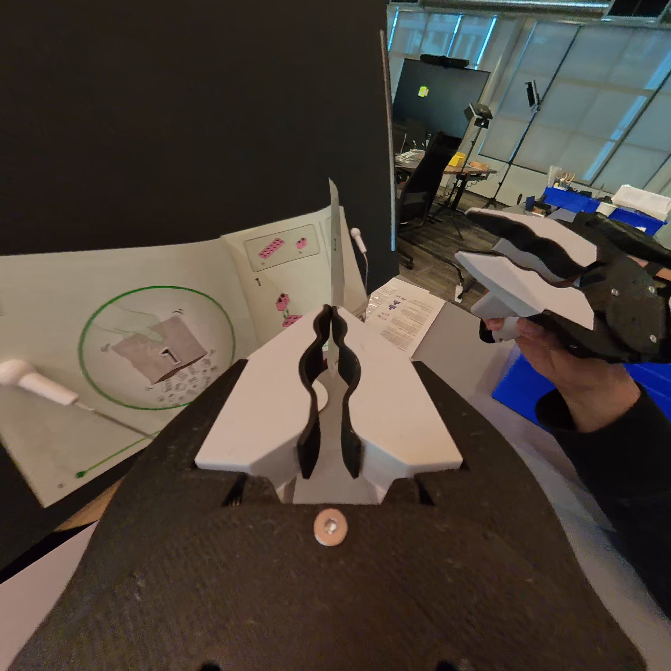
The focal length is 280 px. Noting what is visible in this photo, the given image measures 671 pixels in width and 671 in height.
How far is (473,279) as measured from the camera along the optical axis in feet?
8.72

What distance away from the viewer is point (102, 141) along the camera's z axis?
4.66 inches

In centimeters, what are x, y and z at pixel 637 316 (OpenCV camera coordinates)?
(21.1, -1.3, 19.6)

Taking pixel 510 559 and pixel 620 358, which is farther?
pixel 620 358

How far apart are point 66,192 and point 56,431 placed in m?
0.10

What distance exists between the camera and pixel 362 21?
9.67 inches

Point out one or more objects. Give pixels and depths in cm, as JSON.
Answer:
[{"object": "instruction booklet", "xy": [145, 326], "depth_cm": 13.9}, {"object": "printed sheet", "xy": [403, 316], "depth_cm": 58.5}, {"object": "blue bin", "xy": [522, 388], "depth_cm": 41.5}, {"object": "black backboard", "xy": [181, 108], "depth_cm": 14.0}]

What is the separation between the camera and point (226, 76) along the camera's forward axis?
156 millimetres

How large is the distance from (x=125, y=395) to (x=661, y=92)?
7742 mm

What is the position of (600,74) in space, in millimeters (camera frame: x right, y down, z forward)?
(4449, -4367, 4718)

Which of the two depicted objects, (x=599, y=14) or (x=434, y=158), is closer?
(x=434, y=158)

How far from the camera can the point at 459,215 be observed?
4613 millimetres

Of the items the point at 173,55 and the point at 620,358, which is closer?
the point at 173,55

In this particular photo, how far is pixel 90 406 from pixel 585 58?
25.910 feet

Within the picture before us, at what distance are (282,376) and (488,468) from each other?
60mm

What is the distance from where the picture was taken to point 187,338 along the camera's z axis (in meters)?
0.16

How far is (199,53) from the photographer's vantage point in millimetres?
142

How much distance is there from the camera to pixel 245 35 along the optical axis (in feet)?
0.53
